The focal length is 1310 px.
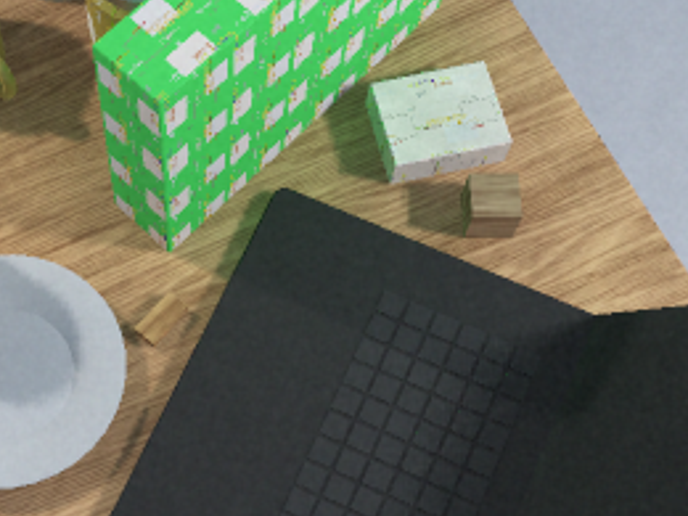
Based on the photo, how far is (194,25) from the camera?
75.2 centimetres

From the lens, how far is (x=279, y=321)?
0.887m

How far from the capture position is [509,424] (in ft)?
2.860

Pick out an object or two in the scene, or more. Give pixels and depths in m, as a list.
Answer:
- plate (3,371): 0.861 m

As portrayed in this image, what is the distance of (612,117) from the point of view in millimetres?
1845

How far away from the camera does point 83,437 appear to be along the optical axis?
83.7 cm

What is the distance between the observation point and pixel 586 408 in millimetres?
862

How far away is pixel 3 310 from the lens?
0.879 meters

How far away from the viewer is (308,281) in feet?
2.955
